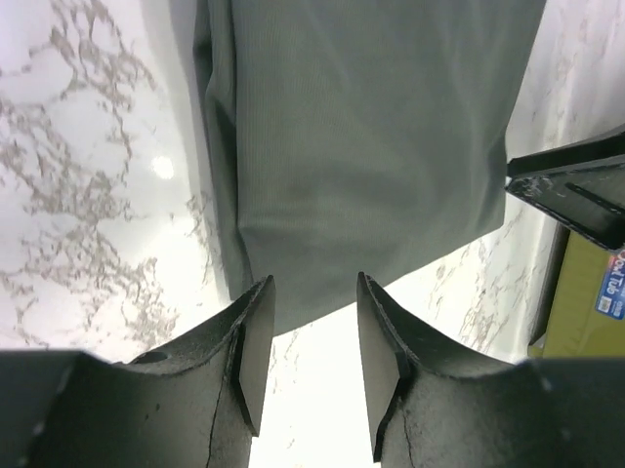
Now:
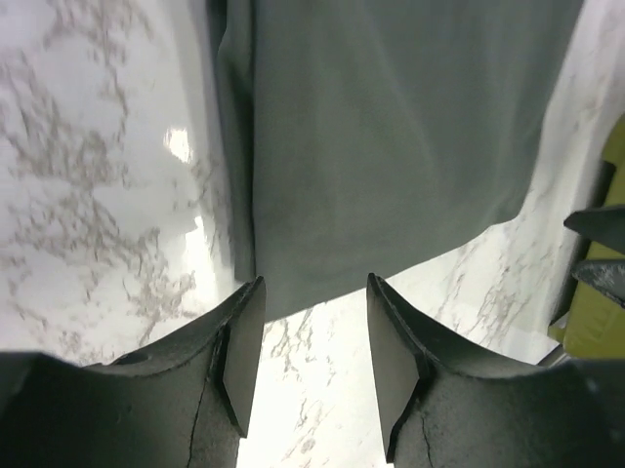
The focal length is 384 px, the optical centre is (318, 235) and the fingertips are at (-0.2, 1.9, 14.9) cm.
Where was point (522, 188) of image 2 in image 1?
[495, 206]
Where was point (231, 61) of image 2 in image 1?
[217, 99]
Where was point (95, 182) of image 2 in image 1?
[99, 217]
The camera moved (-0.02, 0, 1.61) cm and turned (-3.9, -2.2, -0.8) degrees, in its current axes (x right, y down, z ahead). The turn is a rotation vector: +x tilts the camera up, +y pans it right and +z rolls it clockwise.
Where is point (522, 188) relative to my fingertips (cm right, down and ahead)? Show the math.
Same point in image 1: (495, 206)
Lens distortion: small
Without the rotation = (495, 206) rotated by (3.9, 2.2, 0.8) degrees = (515, 181)
Parallax in x = 515 − 522 = -7 px, too small to triangulate
Estimated depth ≈ 29.2 cm
Right of the camera ≈ 15.7 cm
Down from the camera ≈ -3.6 cm
Offset = (right, down, depth) − fingertips = (15.7, -3.6, 29.2) − (-0.2, 1.9, 14.9) = (15.9, -5.5, 14.3) cm
Between the fingers? no
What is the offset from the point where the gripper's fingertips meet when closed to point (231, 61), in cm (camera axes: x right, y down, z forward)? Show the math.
Same point in image 1: (217, 99)
Lens distortion: small
Without the rotation = (217, 99) rotated by (3.9, 2.2, 0.8) degrees = (232, 69)
Parallax in y = 69 − 61 = 8 px, too small to triangulate
Estimated depth ≈ 14.5 cm
Right of the camera = (x − centre x) × depth / focal length = (231 − 318) × 14.5 / 384 = -3.3 cm
Down from the camera = (y − centre y) × depth / focal length = (61 − 235) × 14.5 / 384 = -6.6 cm
Offset = (right, down, depth) − fingertips = (-3.3, -6.6, 14.5) − (-0.2, 1.9, 14.9) = (-3.1, -8.5, -0.4) cm
Between the fingers? no
